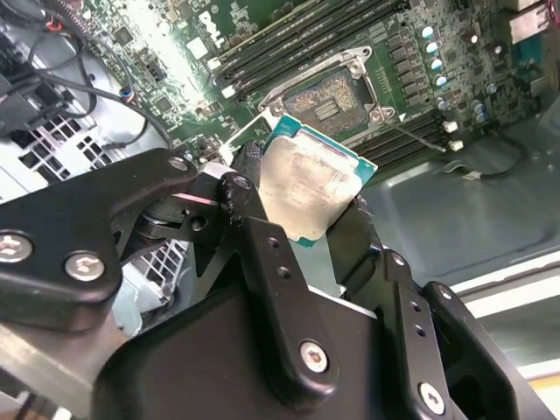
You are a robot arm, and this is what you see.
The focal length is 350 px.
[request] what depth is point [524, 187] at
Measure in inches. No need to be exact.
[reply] 10 inches
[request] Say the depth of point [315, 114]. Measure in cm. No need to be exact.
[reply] 30 centimeters
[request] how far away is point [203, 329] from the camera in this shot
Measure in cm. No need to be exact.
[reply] 6 centimeters
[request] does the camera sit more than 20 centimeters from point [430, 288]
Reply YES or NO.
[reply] NO
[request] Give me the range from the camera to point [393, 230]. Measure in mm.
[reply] 287 millimeters
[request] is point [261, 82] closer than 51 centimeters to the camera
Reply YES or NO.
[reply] YES
